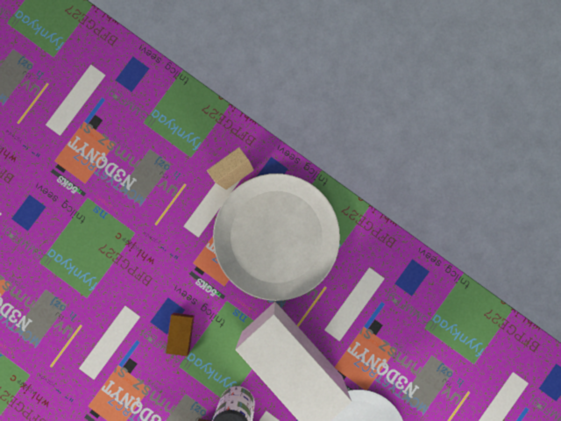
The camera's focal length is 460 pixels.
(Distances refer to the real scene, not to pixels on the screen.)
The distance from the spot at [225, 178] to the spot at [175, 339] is 32 cm.
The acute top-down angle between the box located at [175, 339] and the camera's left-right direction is 83°.
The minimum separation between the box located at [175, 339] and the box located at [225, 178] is 25 cm.
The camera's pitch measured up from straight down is 2°.
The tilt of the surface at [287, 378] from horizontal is 0°.
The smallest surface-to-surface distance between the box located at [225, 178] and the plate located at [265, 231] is 1 cm.
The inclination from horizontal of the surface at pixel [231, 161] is 0°.
